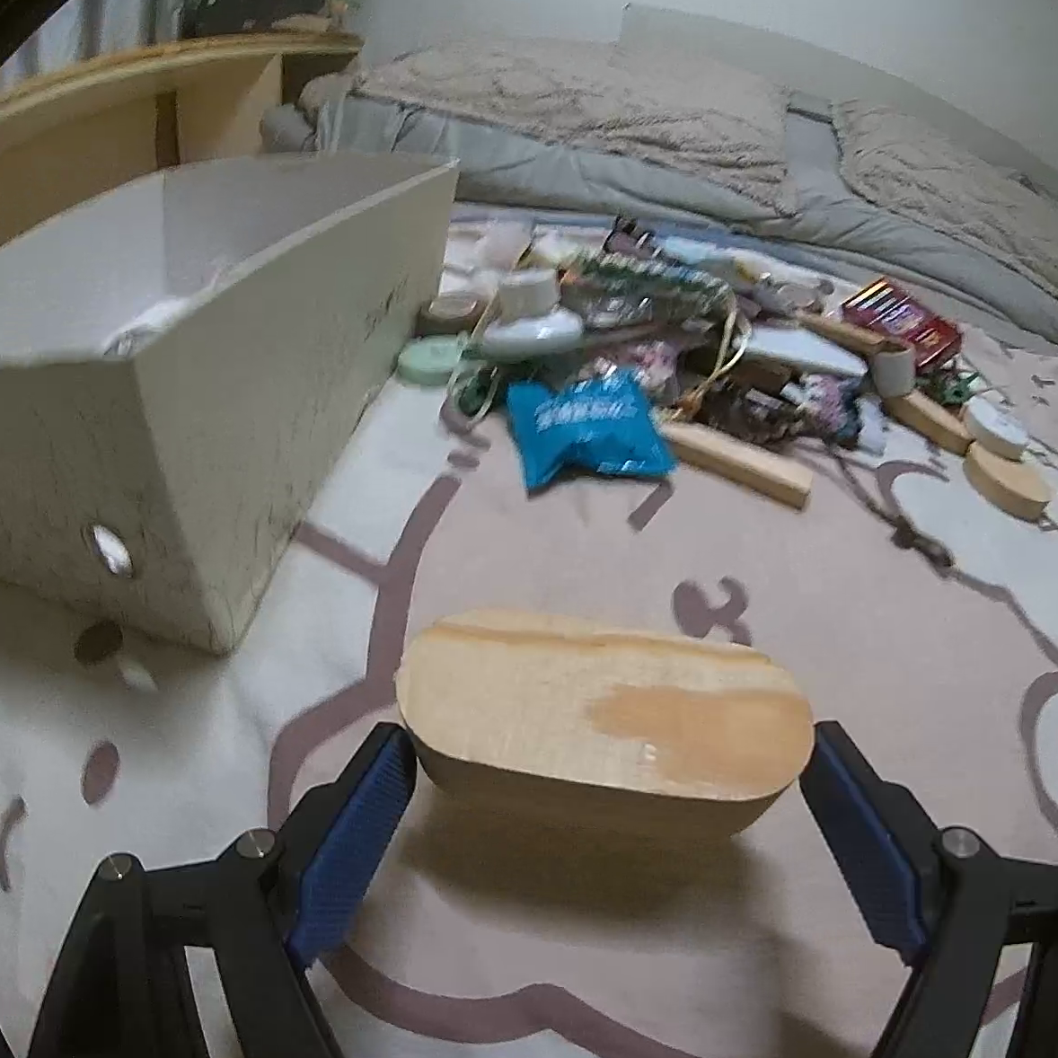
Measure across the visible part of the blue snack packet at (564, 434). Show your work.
True span ≈ 6.4 cm
Edges: (514, 443), (655, 419)
Span in the image = √((655 - 514)² + (443 - 419)²) = 143 px
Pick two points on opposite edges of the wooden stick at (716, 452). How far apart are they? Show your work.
True span ≈ 7.4 cm
Edges: (661, 430), (810, 492)
Span in the image = √((810 - 661)² + (492 - 430)²) = 161 px
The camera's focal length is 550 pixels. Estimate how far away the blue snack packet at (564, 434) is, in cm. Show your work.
Distance from the camera = focal length · true span / span in the image = 550 · 6.4 / 143 = 24.6 cm
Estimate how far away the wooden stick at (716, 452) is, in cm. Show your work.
Distance from the camera = focal length · true span / span in the image = 550 · 7.4 / 161 = 25.3 cm
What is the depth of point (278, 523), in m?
0.181
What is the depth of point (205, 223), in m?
0.275
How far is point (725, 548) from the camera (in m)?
0.213
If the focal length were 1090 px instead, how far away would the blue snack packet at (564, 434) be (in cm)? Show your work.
Distance from the camera = focal length · true span / span in the image = 1090 · 6.4 / 143 = 48.8 cm
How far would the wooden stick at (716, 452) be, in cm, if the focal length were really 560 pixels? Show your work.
Distance from the camera = focal length · true span / span in the image = 560 · 7.4 / 161 = 25.7 cm
